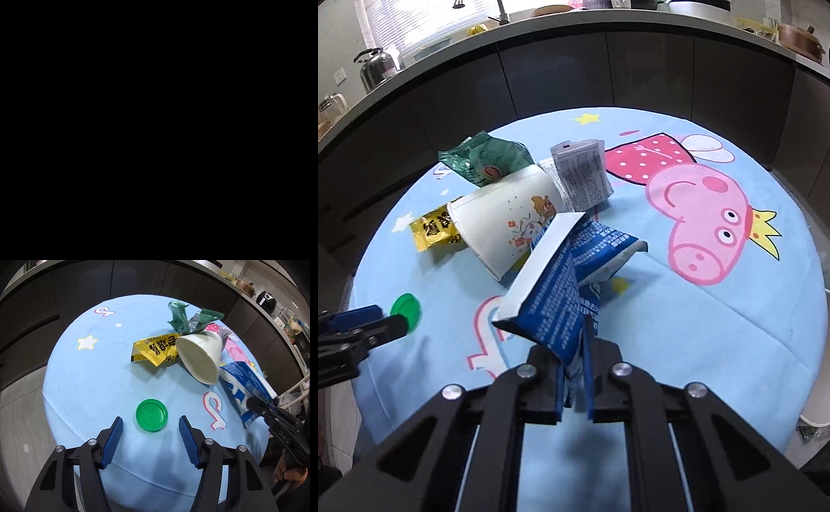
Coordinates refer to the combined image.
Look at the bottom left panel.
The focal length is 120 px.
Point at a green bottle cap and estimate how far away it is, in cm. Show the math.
Location: (151, 418)
Endpoints: (139, 426), (163, 403)
Apparent size = sqrt((163 - 139)^2 + (426 - 403)^2) = 33 px
True size: about 3.8 cm
Distance from the camera = focal length * true size / apparent size = 120 * 3.8 / 33 = 13.8 cm
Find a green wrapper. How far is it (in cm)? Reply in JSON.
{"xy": [184, 318], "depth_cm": 14.8}
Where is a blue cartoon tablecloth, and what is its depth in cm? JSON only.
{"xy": [87, 380], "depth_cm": 14.2}
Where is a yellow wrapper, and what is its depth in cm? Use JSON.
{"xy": [155, 349], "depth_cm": 15.4}
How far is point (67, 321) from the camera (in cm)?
52.4
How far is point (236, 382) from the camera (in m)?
0.161
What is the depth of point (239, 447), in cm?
6.2
